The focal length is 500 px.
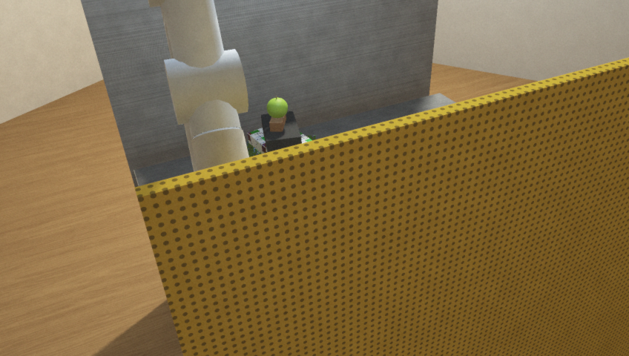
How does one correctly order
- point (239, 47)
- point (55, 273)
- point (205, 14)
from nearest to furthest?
1. point (205, 14)
2. point (239, 47)
3. point (55, 273)

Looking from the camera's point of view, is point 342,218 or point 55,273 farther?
point 55,273

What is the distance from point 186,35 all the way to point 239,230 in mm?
282

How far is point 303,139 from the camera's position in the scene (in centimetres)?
148.0

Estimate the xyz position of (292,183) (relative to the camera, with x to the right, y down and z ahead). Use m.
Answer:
(-0.024, 0.006, 0.563)

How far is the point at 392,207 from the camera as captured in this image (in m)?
0.652

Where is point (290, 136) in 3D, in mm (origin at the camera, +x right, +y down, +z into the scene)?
(-67, -117, 1408)

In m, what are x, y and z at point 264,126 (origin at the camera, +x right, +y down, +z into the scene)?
(-0.145, -0.150, 1.462)

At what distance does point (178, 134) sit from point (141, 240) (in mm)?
838

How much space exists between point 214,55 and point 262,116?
32.58 inches

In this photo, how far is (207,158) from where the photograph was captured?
2.231 feet

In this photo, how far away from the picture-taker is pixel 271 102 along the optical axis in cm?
141.0

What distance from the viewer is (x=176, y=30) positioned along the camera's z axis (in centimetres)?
66.9

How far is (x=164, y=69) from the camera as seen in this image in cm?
148.6

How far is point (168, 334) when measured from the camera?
1810 mm

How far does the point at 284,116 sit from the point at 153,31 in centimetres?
43.7

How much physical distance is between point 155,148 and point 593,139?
1.248 metres

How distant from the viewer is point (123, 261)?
214.1cm

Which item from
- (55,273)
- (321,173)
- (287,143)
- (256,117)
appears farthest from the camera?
(55,273)

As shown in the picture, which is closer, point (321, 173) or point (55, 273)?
point (321, 173)

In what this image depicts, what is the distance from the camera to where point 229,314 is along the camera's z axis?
62.4 cm

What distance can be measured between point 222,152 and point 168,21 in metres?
0.189
